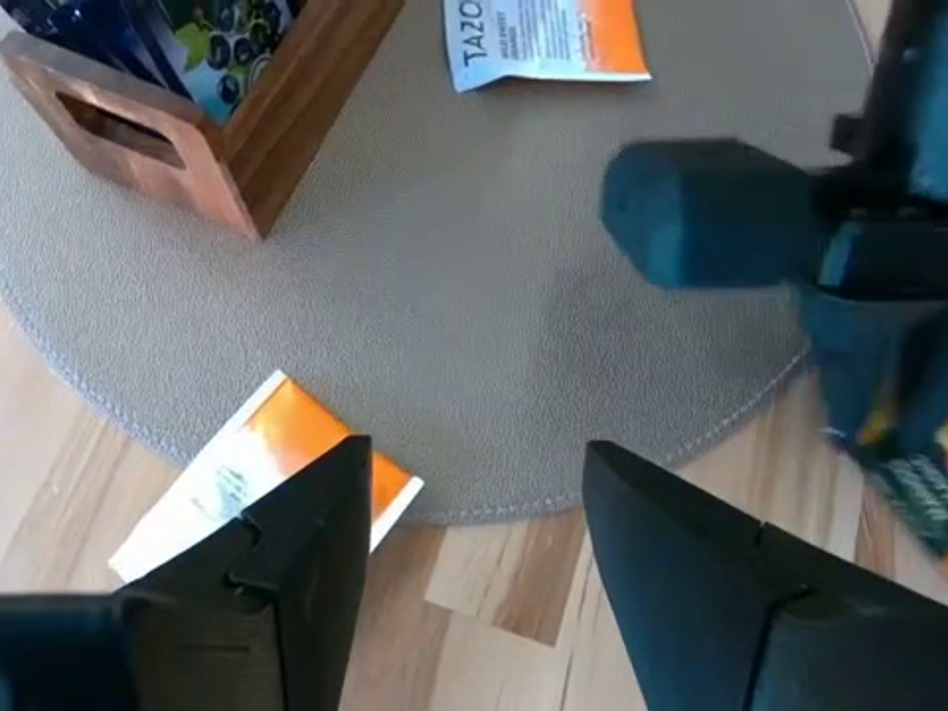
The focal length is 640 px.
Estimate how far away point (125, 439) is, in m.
0.218
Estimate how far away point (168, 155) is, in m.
0.214
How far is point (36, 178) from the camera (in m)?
0.246
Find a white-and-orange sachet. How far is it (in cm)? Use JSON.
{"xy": [548, 42], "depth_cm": 26.4}
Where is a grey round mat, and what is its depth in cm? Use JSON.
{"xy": [449, 297], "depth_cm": 23.6}
